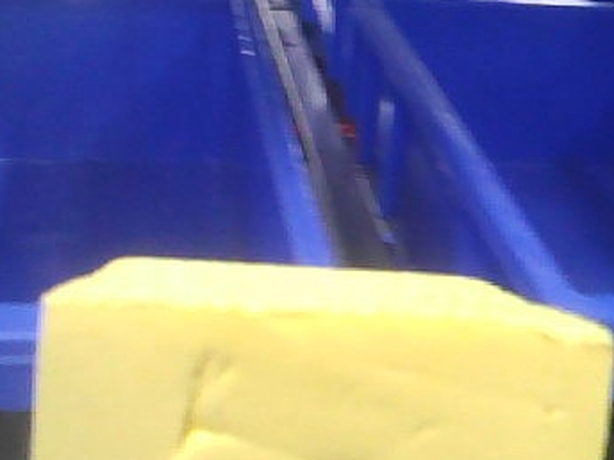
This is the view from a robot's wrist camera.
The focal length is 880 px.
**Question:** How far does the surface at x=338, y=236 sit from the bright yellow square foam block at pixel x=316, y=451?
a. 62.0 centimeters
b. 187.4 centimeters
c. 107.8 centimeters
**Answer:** a.

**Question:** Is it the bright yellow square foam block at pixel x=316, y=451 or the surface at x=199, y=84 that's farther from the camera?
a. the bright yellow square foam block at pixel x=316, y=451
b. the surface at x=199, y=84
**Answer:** b.

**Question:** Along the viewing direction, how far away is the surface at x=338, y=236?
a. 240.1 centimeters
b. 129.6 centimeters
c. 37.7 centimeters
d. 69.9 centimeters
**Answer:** d.

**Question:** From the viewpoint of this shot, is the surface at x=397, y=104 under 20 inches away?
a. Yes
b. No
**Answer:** b.

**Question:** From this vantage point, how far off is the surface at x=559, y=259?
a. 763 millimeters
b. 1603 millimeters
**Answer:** a.

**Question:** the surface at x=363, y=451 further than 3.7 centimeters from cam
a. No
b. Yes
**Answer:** b.

